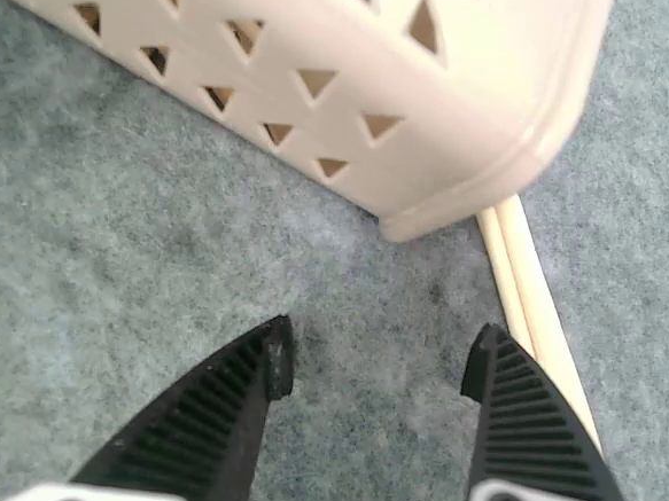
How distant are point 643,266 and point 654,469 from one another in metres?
0.072

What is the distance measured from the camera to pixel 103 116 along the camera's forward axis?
14.4cm

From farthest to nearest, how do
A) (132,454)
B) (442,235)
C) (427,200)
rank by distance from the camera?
(442,235), (427,200), (132,454)

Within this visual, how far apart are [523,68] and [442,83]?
18 millimetres

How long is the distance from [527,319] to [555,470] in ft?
0.269

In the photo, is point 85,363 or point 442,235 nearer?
point 85,363

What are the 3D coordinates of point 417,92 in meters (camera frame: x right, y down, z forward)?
(0.015, -0.029, 0.095)

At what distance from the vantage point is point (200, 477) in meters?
0.080

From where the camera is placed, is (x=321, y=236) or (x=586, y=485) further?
(x=321, y=236)

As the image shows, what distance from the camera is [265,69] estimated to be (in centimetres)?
10.8

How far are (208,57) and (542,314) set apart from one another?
124mm

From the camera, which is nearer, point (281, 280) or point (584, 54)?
point (584, 54)

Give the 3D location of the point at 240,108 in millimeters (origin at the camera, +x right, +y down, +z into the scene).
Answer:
(-24, -36, 132)

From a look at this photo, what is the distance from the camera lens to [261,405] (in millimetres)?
113

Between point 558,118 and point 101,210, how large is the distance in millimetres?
113

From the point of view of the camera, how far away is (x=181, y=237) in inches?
5.69

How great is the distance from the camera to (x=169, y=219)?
0.144m

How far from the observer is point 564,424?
0.335 feet

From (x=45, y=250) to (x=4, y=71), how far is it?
0.050 m

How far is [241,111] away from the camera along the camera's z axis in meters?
0.134

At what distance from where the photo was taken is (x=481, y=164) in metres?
0.106

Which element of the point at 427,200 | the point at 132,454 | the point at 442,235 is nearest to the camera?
the point at 132,454

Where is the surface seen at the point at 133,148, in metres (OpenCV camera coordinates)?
(-0.057, -0.029, 0.145)
